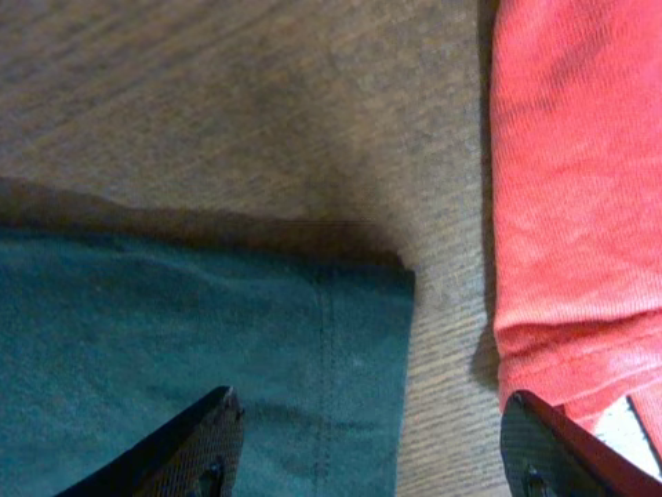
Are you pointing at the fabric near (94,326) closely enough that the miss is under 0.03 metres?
No
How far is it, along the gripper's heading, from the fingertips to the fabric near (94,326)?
I'd say 1.2 inches.
